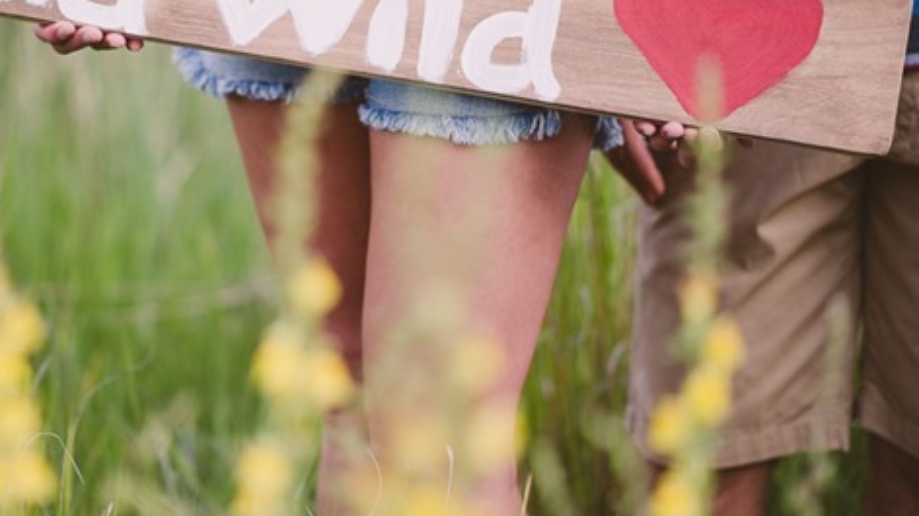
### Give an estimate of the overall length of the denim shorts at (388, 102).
approximately 1.2 ft

